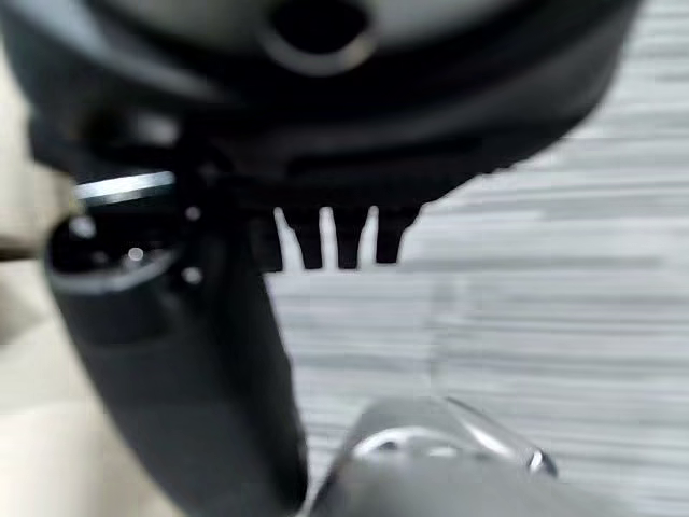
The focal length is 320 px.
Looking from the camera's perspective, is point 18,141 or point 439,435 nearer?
point 439,435

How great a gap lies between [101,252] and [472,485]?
0.148 metres

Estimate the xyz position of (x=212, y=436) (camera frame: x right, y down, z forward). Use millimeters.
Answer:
(-28, 36, 70)

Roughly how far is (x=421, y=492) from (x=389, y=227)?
0.372 feet

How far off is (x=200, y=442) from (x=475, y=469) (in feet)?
0.413

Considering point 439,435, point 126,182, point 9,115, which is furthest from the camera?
point 9,115

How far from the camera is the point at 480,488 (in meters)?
0.129

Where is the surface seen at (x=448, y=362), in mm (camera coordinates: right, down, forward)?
(195, 174, 608)

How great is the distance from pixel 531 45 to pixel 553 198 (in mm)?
723

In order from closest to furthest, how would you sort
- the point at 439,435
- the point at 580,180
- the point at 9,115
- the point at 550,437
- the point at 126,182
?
the point at 126,182 < the point at 439,435 < the point at 9,115 < the point at 550,437 < the point at 580,180

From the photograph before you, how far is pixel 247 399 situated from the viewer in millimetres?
70

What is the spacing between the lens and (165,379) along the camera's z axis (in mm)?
62

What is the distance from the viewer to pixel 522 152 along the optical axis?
62 mm

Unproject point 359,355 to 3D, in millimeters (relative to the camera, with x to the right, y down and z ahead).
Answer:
(31, 176, 658)

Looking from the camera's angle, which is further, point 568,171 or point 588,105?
point 568,171

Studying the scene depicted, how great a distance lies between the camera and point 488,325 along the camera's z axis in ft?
1.995

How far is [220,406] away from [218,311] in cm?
2.2

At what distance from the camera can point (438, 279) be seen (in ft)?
2.158

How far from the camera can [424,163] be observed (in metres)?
0.062

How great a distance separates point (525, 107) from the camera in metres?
0.055

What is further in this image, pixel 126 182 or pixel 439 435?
pixel 439 435

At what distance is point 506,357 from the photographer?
0.584m

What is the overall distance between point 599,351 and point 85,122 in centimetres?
70.8
